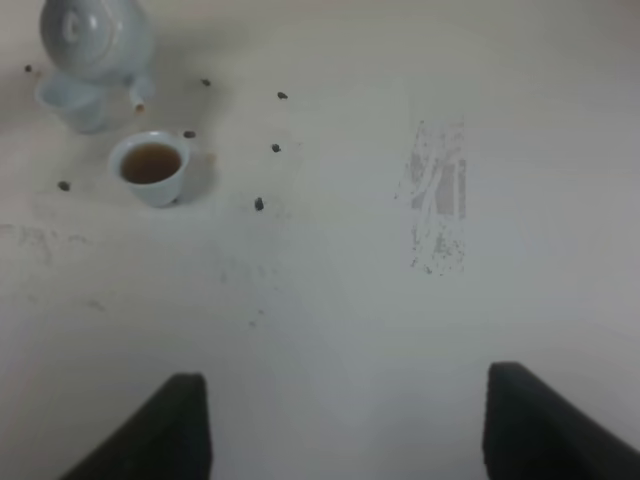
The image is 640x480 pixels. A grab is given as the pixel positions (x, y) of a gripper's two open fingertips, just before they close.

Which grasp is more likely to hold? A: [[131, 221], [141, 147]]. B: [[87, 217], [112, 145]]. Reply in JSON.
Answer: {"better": "A", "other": "slips"}

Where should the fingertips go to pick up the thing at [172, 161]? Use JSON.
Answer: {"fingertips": [[99, 197], [211, 164]]}

